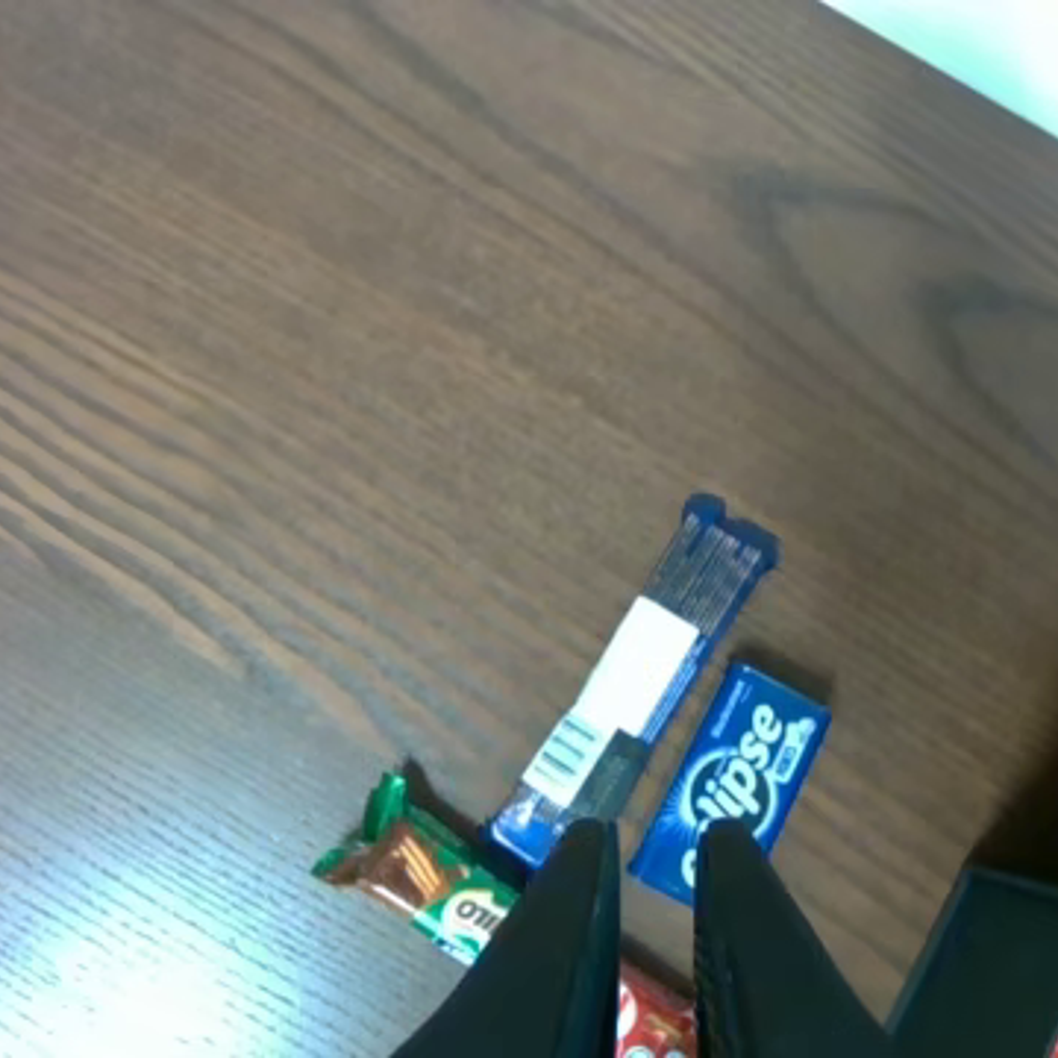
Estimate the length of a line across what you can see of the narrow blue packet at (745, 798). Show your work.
Physical span: about 3.8 cm
Opposite edges: (682, 766), (784, 818)
Span in the image = sqrt((784 - 682)^2 + (818 - 766)^2) = 114 px
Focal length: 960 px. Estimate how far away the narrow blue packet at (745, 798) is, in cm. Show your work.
Depth = focal length * physical span / span in the image = 960 * 3.8 / 114 = 32.0 cm
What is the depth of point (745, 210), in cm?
37.9
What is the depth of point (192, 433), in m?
0.332
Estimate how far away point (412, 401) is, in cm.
34.5
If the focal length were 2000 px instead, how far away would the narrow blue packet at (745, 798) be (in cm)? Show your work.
Depth = focal length * physical span / span in the image = 2000 * 3.8 / 114 = 66.7 cm
